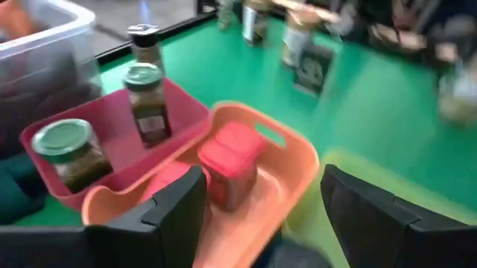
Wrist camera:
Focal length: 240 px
1. By how much should the gripper move forward to bring its tips level with the green lid at x=60, y=141? I need it in inches.
Approximately 3.7in.
2. What's the horizontal offset of the green lid at x=60, y=141 from the tool tip in this view? I need it in inches.
Left: 6.5in.
